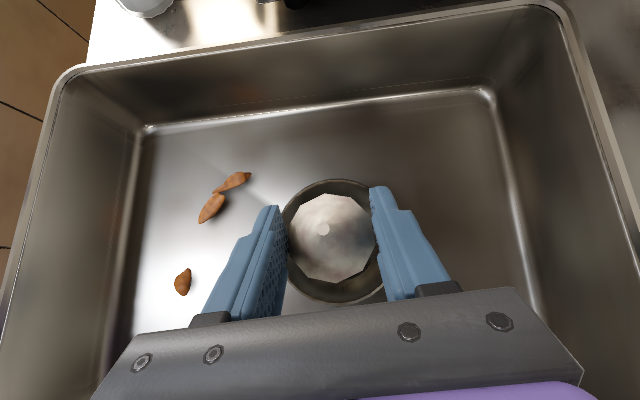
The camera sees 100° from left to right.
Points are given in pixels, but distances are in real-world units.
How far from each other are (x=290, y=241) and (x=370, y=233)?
0.044 metres

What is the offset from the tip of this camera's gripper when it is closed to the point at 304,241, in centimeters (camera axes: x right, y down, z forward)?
(-1.2, 1.1, -1.9)

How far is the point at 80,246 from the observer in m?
0.204

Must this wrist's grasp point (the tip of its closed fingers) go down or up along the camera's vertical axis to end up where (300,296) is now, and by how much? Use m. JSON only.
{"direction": "down", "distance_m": 0.063}

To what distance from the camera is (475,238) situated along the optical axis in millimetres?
196

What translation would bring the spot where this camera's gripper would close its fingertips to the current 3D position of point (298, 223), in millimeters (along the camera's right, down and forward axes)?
(-16, 3, -9)

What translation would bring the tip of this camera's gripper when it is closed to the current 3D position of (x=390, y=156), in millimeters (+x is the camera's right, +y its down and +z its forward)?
(54, -46, 68)

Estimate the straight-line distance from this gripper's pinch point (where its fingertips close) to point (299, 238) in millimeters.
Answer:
22

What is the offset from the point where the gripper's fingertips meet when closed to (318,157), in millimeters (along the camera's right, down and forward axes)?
(-5, -46, 77)

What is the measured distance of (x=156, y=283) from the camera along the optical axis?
224 mm

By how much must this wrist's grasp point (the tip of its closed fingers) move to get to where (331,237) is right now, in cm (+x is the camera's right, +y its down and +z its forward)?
(0.1, 0.7, -2.9)

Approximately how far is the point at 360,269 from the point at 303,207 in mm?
45

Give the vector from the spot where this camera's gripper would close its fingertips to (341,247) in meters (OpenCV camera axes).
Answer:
(0.006, 0.013, -0.024)

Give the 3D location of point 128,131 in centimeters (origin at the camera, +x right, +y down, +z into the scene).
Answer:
(-17.9, -6.4, 25.2)

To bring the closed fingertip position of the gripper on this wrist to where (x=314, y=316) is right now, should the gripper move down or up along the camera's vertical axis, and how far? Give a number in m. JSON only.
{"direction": "down", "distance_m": 0.018}

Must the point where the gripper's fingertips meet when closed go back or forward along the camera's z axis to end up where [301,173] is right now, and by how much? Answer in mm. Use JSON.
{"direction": "forward", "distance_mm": 76}

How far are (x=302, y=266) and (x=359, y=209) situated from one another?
4.4 centimetres

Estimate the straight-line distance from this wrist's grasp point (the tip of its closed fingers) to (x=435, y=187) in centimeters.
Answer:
10.4

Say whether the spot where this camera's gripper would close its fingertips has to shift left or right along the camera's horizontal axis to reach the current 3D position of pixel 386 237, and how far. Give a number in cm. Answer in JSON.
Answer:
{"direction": "right", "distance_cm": 2.1}

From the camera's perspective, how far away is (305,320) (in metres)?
0.064
